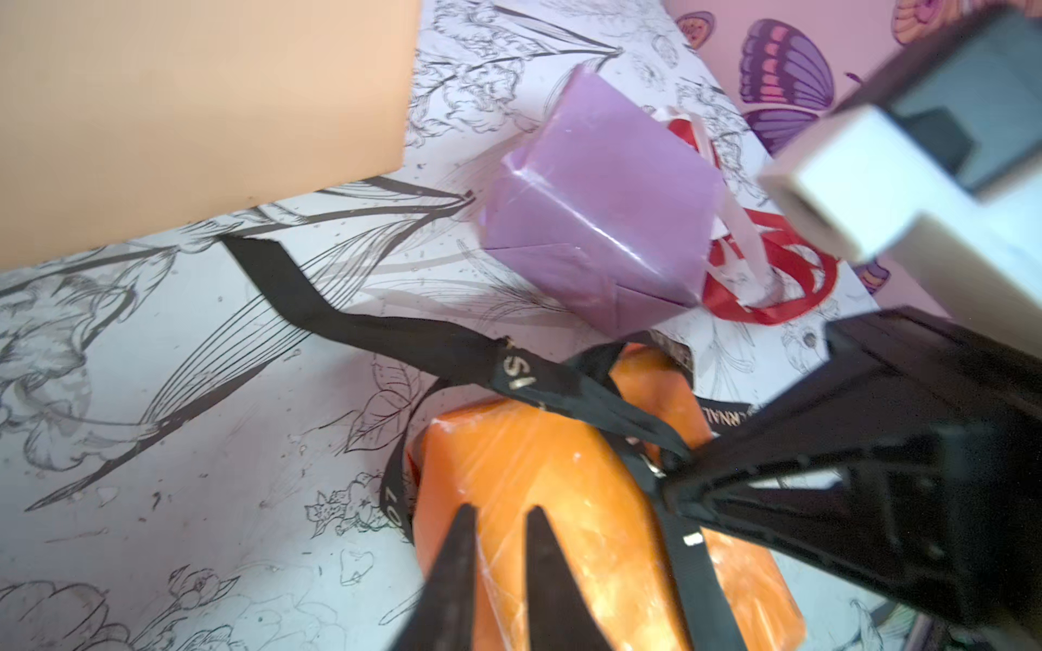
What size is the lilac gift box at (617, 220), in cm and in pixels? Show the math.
True size ≈ 13.6 cm
Edge pixels: (520, 146), (702, 286)
Apparent size = √((702 - 520)² + (286 - 146)²) = 230 px
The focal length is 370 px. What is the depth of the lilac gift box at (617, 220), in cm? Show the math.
Distance = focal length · true size / apparent size = 370 · 13.6 / 230 = 21.9 cm
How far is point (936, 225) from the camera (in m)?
0.084
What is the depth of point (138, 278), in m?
0.189
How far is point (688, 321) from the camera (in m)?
0.325
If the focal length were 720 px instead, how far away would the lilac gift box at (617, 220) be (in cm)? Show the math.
Distance = focal length · true size / apparent size = 720 · 13.6 / 230 = 42.6 cm
